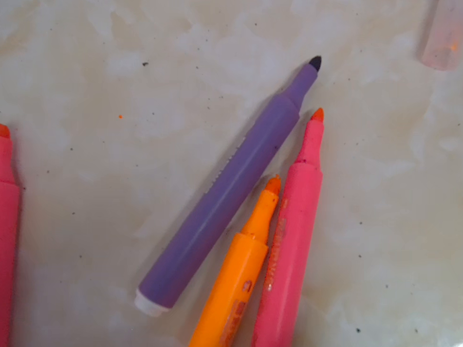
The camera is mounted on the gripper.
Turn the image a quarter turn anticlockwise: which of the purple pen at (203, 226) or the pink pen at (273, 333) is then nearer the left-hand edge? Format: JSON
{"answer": "the purple pen"}
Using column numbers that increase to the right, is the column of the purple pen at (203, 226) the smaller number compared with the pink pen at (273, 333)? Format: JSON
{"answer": "yes"}
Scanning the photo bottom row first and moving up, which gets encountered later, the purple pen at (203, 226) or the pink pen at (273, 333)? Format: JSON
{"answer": "the purple pen"}
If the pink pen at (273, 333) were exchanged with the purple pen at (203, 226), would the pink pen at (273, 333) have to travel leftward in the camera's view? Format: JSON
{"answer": "yes"}
